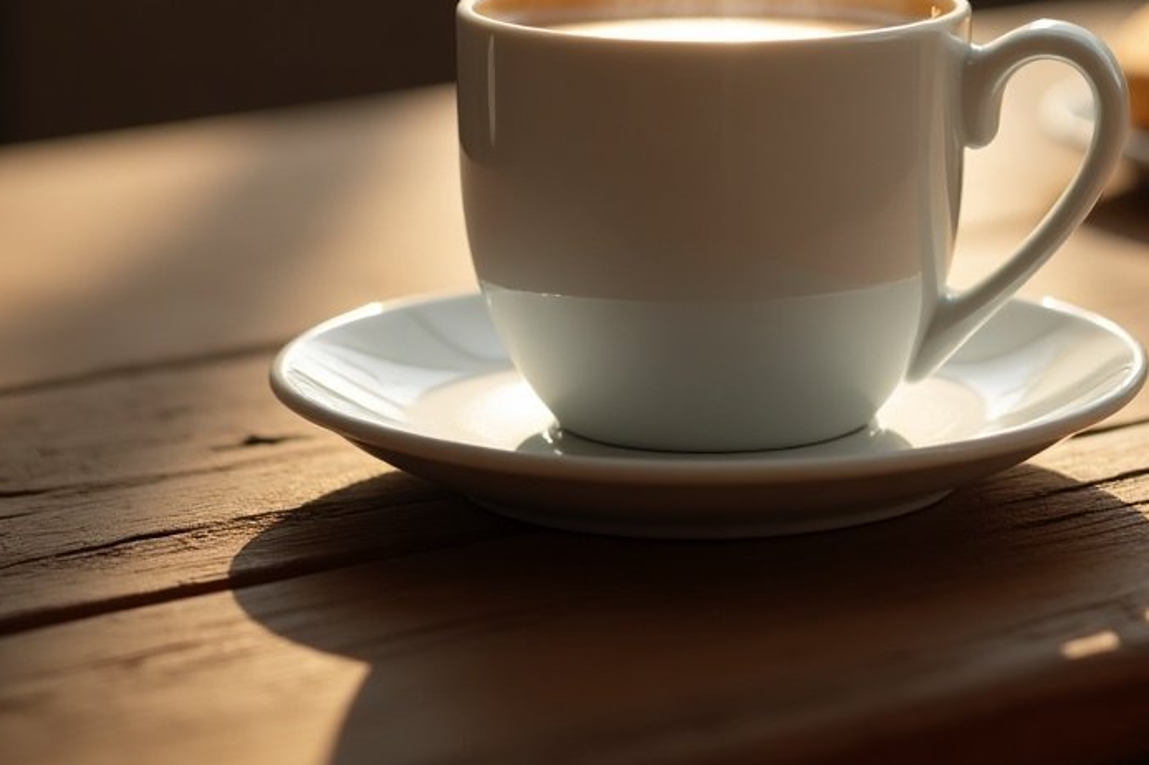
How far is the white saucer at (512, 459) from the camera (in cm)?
111.5
